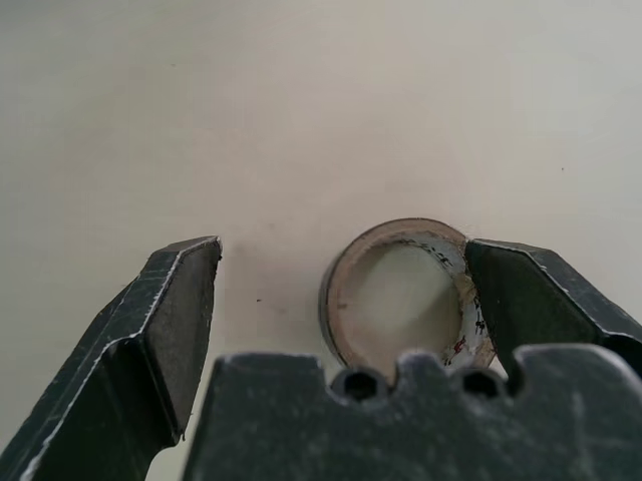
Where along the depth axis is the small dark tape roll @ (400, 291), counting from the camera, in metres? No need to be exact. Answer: 0.12 m
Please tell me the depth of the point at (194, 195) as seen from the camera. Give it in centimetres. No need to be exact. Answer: 12 cm
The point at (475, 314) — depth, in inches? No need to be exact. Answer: 4 in
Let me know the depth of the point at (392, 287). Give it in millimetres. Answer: 122 mm
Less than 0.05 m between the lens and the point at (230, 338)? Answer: No
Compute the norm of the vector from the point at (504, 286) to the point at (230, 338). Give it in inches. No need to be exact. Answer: 3 in
